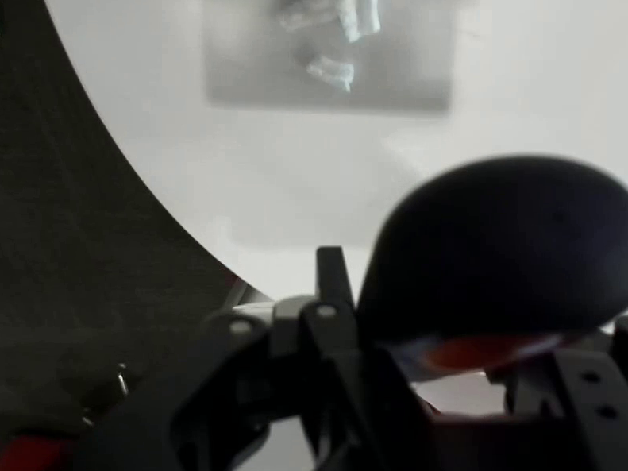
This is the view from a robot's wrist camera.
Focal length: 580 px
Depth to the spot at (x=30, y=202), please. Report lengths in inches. ~60.7 inches.
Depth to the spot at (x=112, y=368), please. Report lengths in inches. ~87.8 inches.
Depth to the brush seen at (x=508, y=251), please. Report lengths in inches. ~3.5 inches.
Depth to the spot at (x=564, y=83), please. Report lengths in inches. ~14.4 inches.
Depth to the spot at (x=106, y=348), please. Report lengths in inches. ~83.2 inches.
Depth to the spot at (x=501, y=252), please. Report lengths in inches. ~3.5 inches.
